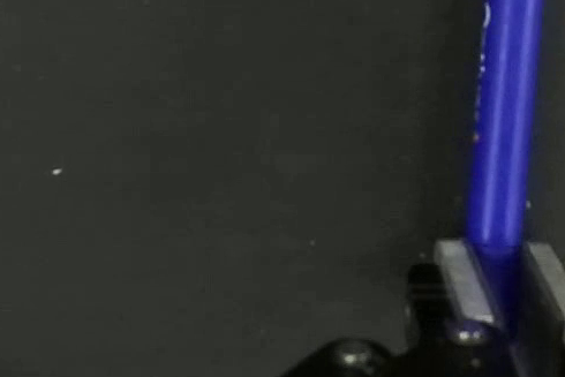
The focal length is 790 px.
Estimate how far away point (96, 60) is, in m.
0.16
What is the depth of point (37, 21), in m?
0.15
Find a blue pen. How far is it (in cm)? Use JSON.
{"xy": [514, 39], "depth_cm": 15.0}
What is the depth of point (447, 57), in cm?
15.9
